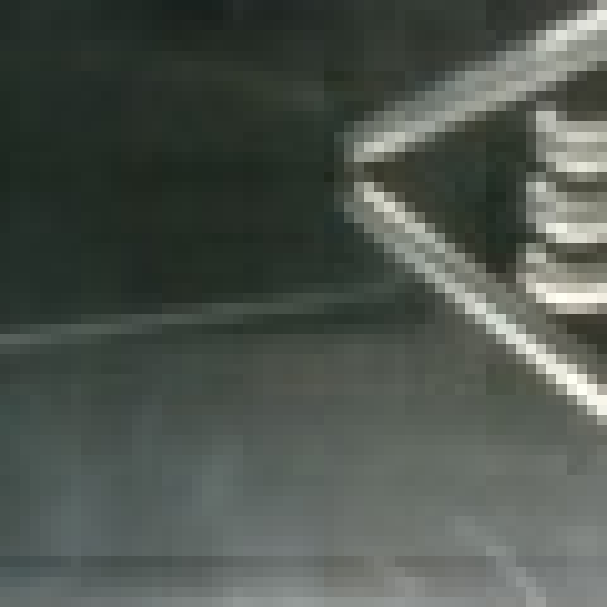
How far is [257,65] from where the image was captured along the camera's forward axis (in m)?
0.090

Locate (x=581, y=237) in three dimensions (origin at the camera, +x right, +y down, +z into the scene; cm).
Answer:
(1.6, -0.4, 8.7)

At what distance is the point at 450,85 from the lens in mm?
86

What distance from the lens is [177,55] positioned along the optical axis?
0.091 meters

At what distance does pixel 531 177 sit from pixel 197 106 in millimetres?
21

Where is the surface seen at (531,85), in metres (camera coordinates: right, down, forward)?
(0.013, -0.012, 0.084)

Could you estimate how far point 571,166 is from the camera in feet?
0.279

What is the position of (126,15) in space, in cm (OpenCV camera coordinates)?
(-1.1, -1.7, 9.1)

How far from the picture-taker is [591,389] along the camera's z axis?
0.090 meters

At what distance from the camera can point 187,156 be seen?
0.094m

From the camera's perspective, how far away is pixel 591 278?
0.088 metres

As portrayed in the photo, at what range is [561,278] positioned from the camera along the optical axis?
3.47 inches

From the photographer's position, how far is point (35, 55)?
0.095 meters
